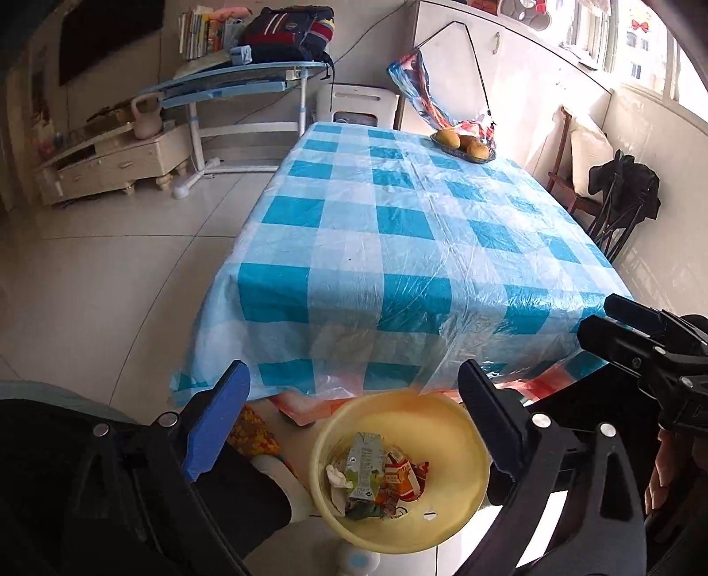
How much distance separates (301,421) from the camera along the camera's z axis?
34.9cm

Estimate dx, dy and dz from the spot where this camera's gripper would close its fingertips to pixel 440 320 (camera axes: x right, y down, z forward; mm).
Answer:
(71, -8, 81)

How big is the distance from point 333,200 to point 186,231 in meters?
0.925

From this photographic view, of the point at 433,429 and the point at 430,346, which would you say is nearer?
the point at 430,346

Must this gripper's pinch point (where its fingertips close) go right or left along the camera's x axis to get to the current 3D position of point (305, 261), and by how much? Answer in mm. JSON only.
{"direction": "left", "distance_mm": 36}

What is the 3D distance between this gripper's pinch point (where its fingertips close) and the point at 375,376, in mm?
166

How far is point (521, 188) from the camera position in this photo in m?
0.410

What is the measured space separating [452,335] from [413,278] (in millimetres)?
63

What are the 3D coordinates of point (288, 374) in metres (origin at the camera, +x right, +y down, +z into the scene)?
(-0.066, 0.089, 0.266)

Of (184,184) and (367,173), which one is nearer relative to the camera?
(367,173)

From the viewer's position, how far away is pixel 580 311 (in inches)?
8.30

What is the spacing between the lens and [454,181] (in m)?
0.379

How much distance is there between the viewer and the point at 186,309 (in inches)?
27.06

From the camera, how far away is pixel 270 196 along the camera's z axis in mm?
281

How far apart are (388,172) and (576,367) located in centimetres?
41.9

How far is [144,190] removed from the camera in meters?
1.161

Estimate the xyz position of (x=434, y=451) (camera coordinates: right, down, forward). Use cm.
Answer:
(13.8, 27.3, 38.1)

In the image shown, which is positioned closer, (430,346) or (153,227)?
(430,346)

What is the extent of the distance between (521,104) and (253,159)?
149.3cm

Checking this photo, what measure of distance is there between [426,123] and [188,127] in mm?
1254

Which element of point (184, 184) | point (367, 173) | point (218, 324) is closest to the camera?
point (218, 324)

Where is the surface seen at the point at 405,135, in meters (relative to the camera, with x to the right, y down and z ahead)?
(0.118, -0.333, 0.525)

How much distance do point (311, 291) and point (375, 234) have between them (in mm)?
88

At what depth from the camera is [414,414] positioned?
369 millimetres

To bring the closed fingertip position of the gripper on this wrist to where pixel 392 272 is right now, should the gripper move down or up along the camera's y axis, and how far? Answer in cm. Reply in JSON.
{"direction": "up", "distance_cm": 4.7}

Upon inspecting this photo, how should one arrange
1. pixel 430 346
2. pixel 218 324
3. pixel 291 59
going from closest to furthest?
pixel 218 324
pixel 430 346
pixel 291 59

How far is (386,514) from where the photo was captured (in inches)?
13.13
